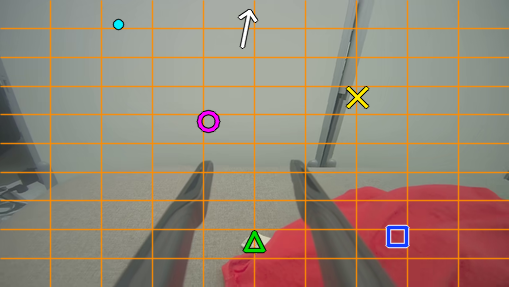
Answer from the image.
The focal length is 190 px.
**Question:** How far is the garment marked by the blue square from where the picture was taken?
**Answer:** Around 20.7 centimetres

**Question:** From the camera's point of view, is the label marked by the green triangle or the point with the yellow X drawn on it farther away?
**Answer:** The point with the yellow X drawn on it

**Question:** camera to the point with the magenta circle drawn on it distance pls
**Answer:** Around 64.4 centimetres

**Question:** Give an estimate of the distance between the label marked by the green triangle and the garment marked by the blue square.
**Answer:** Around 16.1 centimetres

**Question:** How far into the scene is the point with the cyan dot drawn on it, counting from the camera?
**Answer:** Around 49.9 centimetres

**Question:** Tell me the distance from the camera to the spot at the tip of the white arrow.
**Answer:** Around 52.1 centimetres

